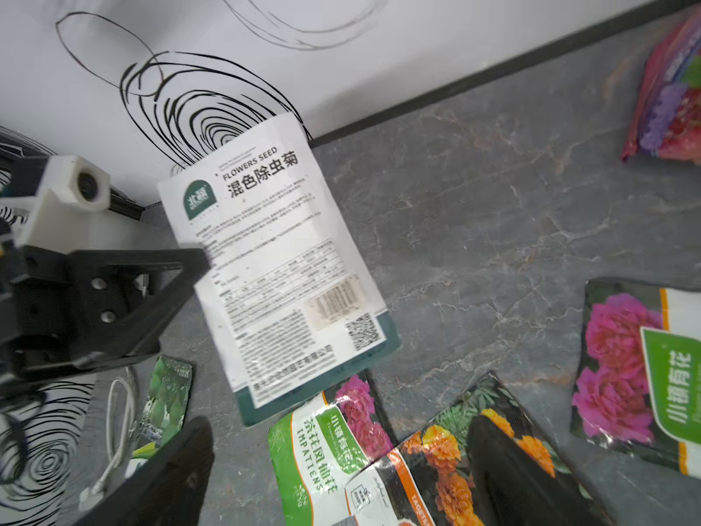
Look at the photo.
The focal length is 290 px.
Would the gripper still be short of the flower-field packet located at (x=672, y=386) after advancing 0.2 metres in the direction it points? Write 1 for yes and 0 for no. 0
How much lateral travel brings the tool tip in line with the flower-field packet located at (x=672, y=386)? I need to move sideways to line up with the flower-field packet located at (x=672, y=386), and the move is 0.207 metres to the right.
